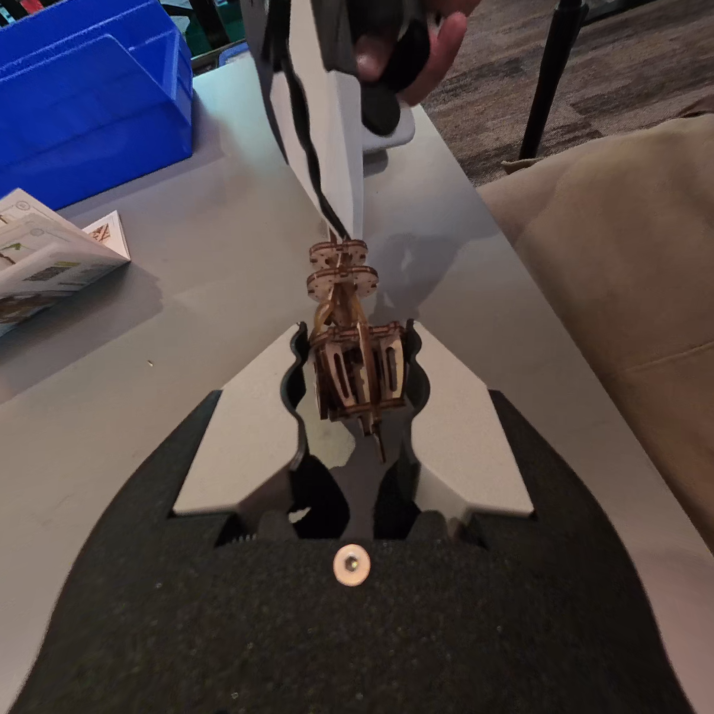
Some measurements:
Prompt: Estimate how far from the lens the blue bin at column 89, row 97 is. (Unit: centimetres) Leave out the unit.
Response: 26.9

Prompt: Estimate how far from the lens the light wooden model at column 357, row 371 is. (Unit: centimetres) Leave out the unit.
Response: 12.6

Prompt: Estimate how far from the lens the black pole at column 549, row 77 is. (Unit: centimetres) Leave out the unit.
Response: 44.2

